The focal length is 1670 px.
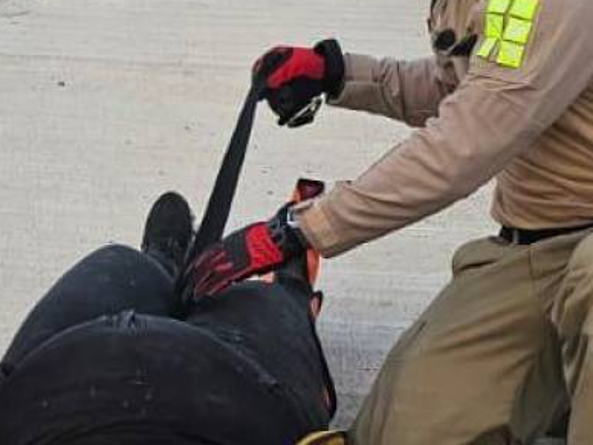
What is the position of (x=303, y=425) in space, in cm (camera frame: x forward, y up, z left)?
(334, -41, -1)

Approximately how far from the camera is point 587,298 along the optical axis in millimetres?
3349

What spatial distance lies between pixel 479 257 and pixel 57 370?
1.11 metres

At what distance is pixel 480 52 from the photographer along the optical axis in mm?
3483

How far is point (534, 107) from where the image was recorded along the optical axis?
3444mm

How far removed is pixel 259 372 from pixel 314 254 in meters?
0.62

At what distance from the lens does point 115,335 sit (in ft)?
10.7

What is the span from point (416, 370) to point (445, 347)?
0.26ft

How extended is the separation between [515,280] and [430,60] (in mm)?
610

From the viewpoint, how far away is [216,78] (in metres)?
6.22

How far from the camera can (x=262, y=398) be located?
326 centimetres

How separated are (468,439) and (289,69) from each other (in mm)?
1026

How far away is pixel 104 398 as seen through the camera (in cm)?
310

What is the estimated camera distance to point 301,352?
366 cm

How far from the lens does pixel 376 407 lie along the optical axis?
373cm

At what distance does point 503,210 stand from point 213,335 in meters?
0.78

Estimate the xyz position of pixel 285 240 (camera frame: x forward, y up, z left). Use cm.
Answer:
(355, -4, 2)

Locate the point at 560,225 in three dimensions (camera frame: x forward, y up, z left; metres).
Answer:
(3.71, -0.01, -0.56)
